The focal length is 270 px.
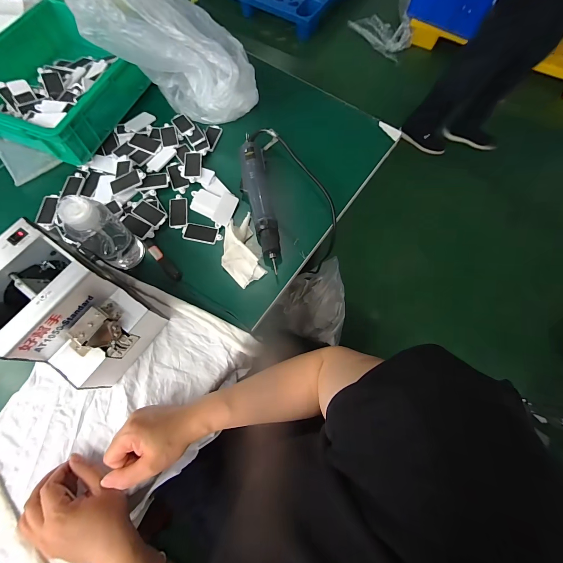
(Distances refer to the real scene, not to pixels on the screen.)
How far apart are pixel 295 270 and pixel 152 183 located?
31.1cm

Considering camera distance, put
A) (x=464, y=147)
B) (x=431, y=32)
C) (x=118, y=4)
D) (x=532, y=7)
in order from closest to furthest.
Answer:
(x=118, y=4)
(x=532, y=7)
(x=464, y=147)
(x=431, y=32)

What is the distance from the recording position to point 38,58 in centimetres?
60.2

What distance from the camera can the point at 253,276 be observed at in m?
0.47

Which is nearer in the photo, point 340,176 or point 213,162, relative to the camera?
point 213,162

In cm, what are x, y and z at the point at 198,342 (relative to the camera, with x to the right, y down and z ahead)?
(-13.2, 9.6, 43.2)

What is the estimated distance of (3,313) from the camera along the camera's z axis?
0.31 m

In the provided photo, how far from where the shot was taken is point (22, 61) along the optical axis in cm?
57.3

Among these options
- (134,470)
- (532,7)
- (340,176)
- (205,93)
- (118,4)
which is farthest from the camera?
(532,7)

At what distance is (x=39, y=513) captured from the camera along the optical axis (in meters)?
0.32

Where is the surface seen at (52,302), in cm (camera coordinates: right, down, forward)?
(-25.6, 2.4, 30.6)

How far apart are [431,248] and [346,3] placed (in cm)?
155.9

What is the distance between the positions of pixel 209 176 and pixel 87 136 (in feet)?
0.77

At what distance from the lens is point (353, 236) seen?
1504 millimetres

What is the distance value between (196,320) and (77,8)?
0.49 m

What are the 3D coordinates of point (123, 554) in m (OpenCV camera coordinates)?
(-0.185, 0.319, 0.319)

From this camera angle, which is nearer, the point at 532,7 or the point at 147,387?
the point at 147,387

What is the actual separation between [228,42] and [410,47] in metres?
1.66

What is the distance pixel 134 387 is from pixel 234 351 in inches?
6.06

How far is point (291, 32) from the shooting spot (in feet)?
5.10

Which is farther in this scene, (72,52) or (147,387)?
(72,52)

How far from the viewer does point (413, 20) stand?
58.37 inches

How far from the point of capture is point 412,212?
130.9 cm
